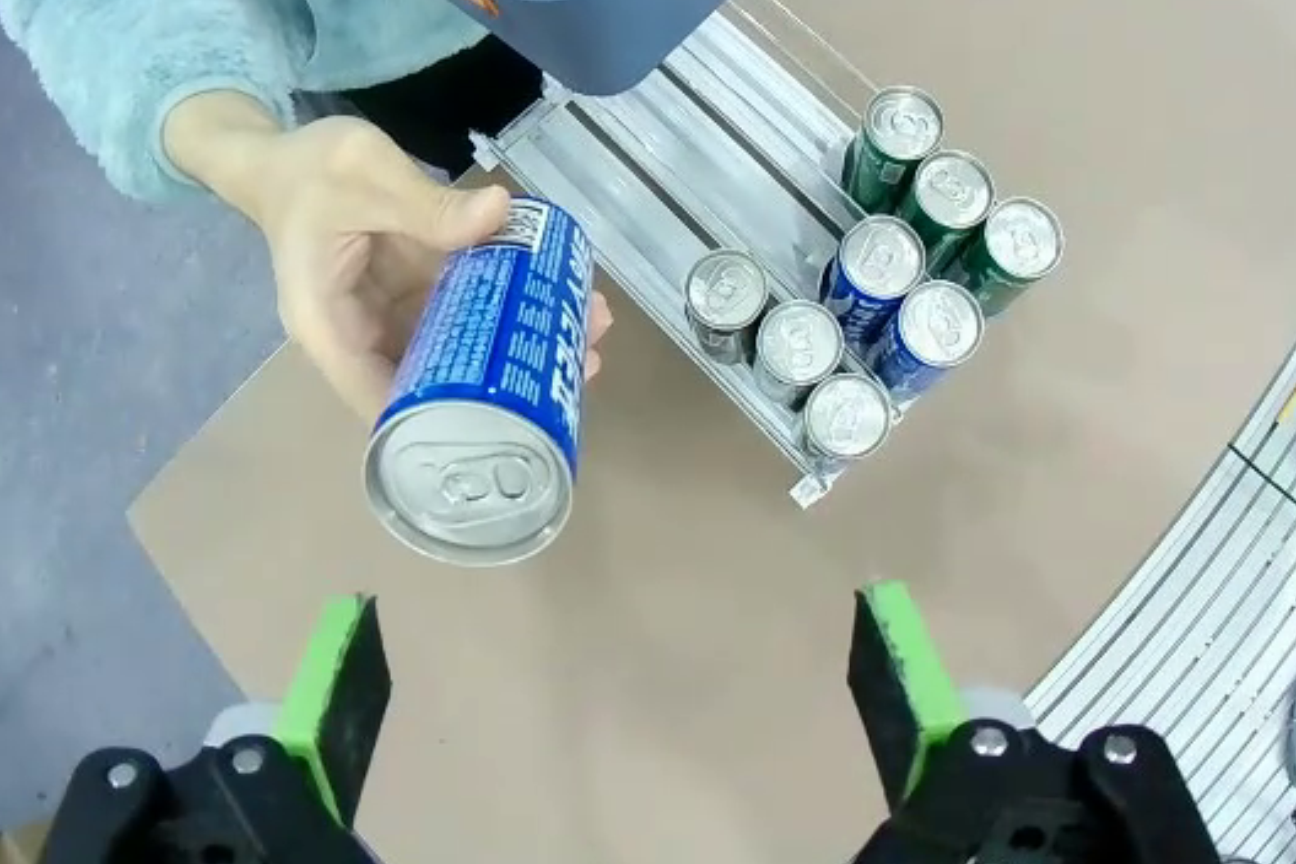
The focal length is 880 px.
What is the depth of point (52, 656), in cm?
156.2
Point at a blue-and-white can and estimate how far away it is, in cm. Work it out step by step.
Pixel: (472, 457)
Edges: (401, 367), (581, 393)
Apparent span = √((581 − 401)² + (393 − 367)²) = 182 px
Physical span ≈ 4.6 cm
Distance = focal length × physical span ÷ apparent span = 880 × 4.6 ÷ 182 = 22.2 cm
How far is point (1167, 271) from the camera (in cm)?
62.3
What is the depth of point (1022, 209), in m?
0.506
